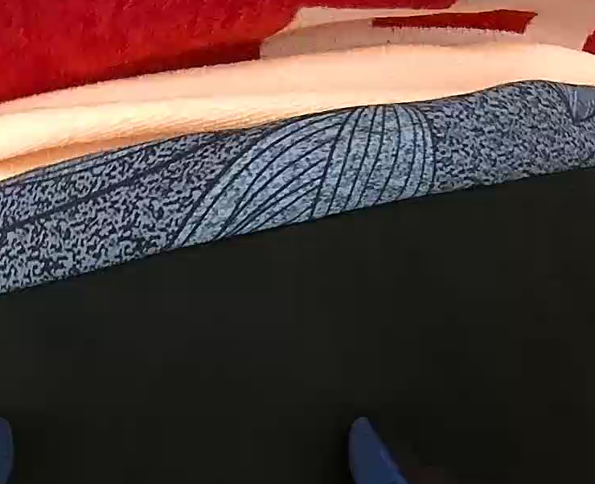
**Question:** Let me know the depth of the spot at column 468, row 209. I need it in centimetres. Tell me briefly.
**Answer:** Estimated at 12.0 cm.

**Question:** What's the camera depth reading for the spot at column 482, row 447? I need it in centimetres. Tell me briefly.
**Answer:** That's 9.7 cm.

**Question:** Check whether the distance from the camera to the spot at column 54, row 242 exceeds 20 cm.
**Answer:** No

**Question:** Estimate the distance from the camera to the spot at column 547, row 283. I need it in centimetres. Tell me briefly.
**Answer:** 11.4 cm.

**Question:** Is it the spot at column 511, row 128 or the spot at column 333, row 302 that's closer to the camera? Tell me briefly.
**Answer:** Going with the spot at column 333, row 302.

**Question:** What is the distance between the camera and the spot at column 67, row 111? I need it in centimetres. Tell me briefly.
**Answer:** 11.2 cm.

